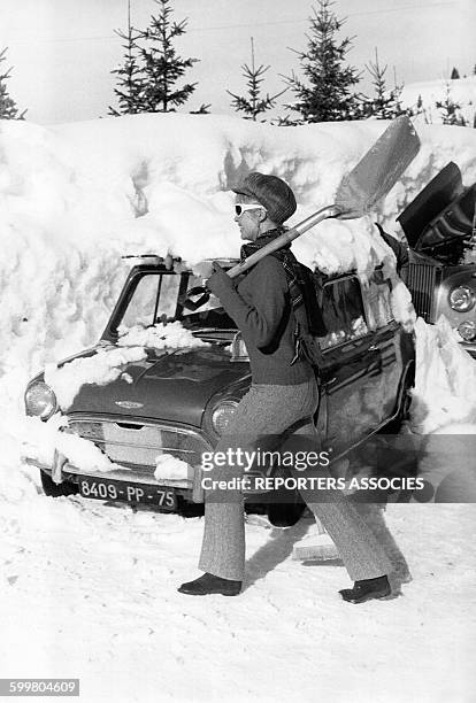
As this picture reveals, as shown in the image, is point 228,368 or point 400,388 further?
point 400,388

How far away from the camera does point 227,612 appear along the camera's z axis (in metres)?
3.77

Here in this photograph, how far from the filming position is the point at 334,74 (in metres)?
13.2

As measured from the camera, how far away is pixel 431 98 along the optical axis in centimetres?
2247

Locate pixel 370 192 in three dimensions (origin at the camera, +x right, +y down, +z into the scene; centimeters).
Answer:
(64, -77, 436)

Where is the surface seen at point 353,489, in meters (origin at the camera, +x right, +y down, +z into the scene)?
(0.75, 0.89, 5.80)

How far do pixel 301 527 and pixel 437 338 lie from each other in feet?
11.8

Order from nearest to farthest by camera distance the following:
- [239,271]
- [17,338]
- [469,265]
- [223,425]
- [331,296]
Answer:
[239,271] → [223,425] → [331,296] → [17,338] → [469,265]

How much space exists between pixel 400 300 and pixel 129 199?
2.79 m

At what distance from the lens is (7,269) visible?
7113mm

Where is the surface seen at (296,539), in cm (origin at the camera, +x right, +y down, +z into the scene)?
(31, 100, 475)

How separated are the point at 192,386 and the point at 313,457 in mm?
1051

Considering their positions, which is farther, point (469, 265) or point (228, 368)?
point (469, 265)

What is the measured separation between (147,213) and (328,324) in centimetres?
348

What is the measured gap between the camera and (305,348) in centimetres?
383

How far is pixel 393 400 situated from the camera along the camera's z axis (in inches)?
259

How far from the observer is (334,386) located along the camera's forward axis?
521cm

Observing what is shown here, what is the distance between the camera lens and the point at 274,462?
159 inches

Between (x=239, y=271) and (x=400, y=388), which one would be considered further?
(x=400, y=388)

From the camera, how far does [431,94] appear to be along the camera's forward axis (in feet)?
72.8

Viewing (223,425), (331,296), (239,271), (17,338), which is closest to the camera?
(239,271)

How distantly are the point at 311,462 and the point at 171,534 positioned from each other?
1.20 m

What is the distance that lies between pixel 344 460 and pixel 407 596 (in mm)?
1871
